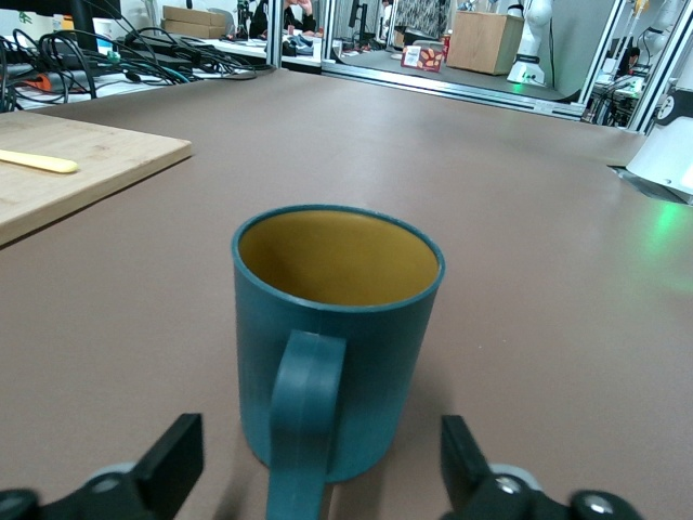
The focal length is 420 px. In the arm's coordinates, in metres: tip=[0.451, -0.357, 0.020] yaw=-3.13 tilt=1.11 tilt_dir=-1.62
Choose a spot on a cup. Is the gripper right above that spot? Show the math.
Cup: at (337, 337)
Going straight down, the gripper lands at: (318, 468)
Offset right in the image ≈ 0.000 m
Offset up in the image ≈ -0.008 m (measured parallel to the ground, though from here the point appears above the landing spot)
Image right, in the arm's axes = (cos(yaw), sin(yaw)) = (cos(-3.13), sin(-3.13)) = (-1.000, -0.012)
Image up, in the arm's axes = (-sin(yaw), cos(yaw)) = (0.012, -1.000)
Move = offset right · image right + offset up · image up = 0.000 · (-1.000, -0.012) + (-0.008) · (0.012, -1.000) = (0.000, 0.008) m
New position = tip + move = (0.451, -0.357) + (0.000, 0.008) = (0.451, -0.349) m
Length of the move = √(0.000² + 0.008²) = 0.008 m
Lined up (within 0.02 m)? 0.008 < 0.02, so yes
